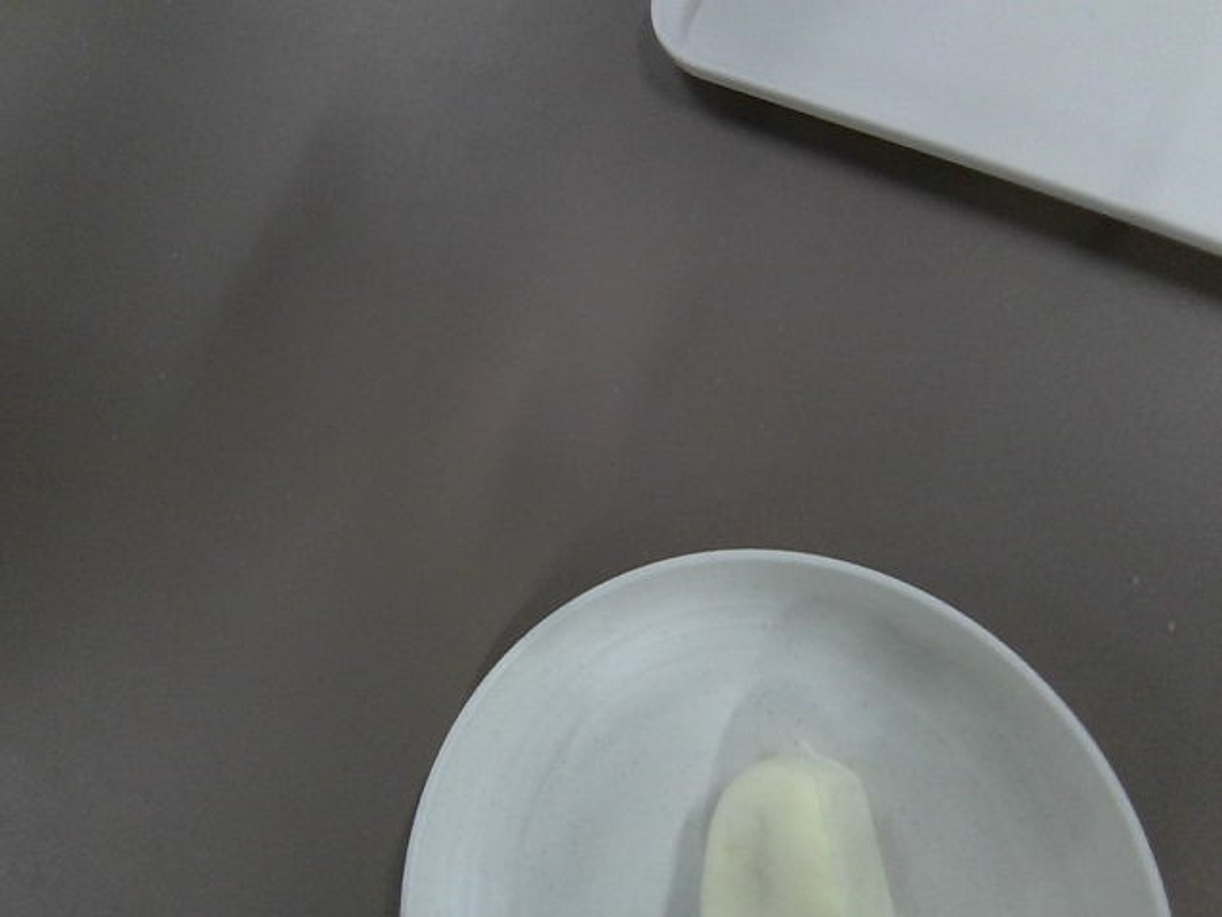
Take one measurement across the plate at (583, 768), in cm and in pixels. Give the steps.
Actual span ≈ 17.5 cm
Opposite edges: (451, 733), (1085, 733)
Span in the image = 1085 − 451 = 634 px
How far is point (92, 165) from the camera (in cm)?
42.0
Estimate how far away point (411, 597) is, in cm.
31.3
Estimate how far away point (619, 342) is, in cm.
31.6
